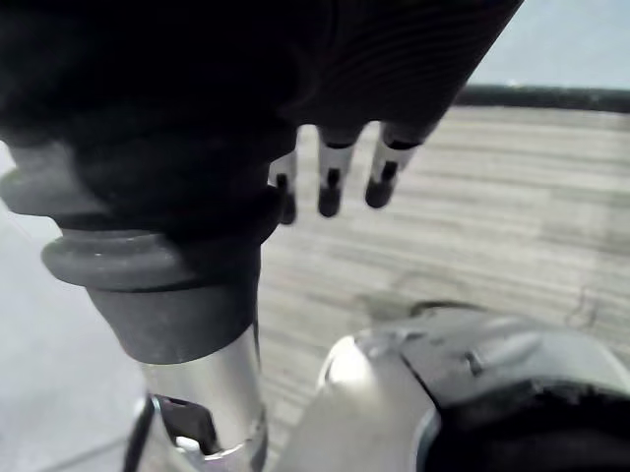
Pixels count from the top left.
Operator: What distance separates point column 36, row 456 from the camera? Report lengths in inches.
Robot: 19.8 in
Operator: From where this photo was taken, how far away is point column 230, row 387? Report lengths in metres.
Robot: 0.080 m
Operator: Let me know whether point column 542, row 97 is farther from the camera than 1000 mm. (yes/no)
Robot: no
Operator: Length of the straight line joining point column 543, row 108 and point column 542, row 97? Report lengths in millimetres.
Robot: 41 mm
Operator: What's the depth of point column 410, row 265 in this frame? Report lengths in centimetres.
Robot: 62.0 cm
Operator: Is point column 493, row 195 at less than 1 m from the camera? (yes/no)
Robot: yes
